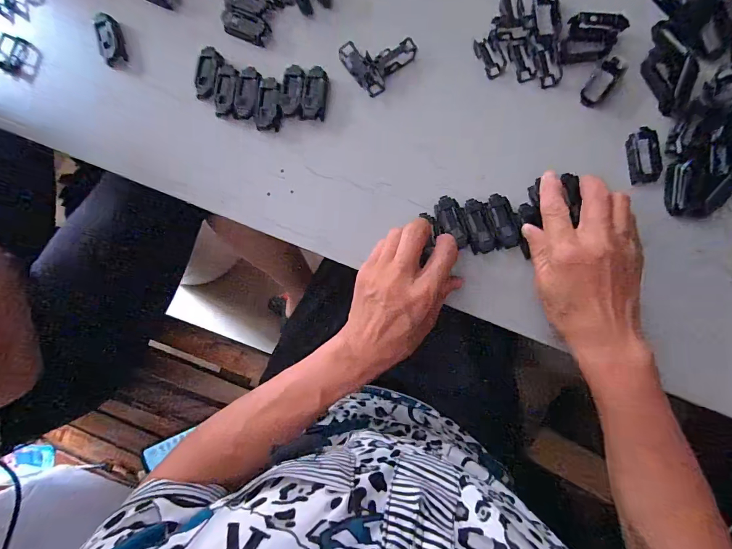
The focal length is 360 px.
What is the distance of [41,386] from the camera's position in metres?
0.47

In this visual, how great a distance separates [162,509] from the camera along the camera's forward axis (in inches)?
9.99

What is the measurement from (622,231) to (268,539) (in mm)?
313

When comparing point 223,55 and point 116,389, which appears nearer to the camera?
point 223,55

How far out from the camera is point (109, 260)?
538mm

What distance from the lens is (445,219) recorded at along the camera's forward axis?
1.100 feet

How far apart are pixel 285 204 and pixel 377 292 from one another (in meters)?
0.14

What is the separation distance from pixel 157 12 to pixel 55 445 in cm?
71.5

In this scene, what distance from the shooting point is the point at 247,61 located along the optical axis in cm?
36.0

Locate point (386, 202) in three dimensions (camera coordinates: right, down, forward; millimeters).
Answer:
(20, -71, 357)

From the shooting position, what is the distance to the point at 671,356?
0.34 meters

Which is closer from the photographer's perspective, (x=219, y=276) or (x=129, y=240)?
(x=129, y=240)

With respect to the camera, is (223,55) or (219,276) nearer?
(223,55)

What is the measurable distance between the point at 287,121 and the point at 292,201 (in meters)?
0.08

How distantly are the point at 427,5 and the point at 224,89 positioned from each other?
216 millimetres

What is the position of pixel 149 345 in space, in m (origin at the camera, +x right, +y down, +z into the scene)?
(-0.361, 0.118, 0.603)

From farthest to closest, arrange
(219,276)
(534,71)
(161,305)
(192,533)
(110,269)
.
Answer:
(219,276) > (161,305) > (110,269) > (534,71) > (192,533)

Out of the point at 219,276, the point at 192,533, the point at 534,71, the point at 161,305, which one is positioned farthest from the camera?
the point at 219,276

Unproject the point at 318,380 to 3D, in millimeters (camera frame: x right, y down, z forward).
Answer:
(-41, 90, 309)

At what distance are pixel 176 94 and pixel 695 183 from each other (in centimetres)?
49.5

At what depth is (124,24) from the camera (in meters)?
0.38

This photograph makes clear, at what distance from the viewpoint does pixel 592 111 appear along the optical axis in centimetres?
34.0

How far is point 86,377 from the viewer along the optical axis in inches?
21.09
